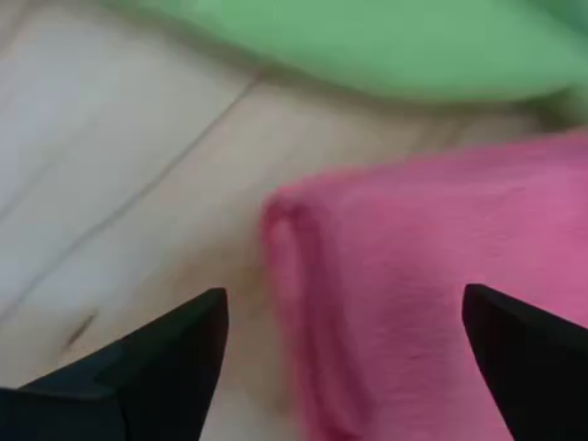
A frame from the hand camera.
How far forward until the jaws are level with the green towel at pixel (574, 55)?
85 mm
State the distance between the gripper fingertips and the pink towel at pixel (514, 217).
66 mm
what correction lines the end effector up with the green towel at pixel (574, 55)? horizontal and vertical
100 mm right, 67 mm up
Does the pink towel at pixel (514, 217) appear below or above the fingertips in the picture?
above
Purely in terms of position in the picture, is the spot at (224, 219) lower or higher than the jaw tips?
higher
